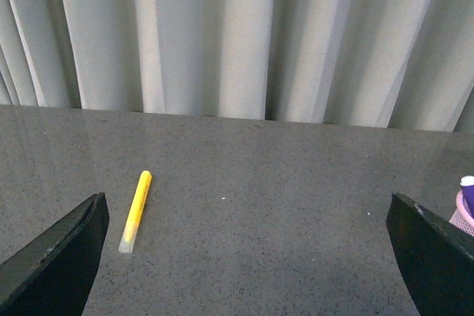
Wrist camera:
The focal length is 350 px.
What is the two-direction offset between the gripper axis and the yellow marker, in centimeters? Tell me briefly.
=> Approximately 10.4 cm to the left and 22.9 cm down.
Sideways distance, fingertips to the purple pen, in centimeters? Tell me briefly.
=> Roughly 25.0 cm to the right.
What forward distance along the approach axis separates the fingertips from the yellow marker, in centimeters? Tell me briefly.
=> 24.7 cm ahead.
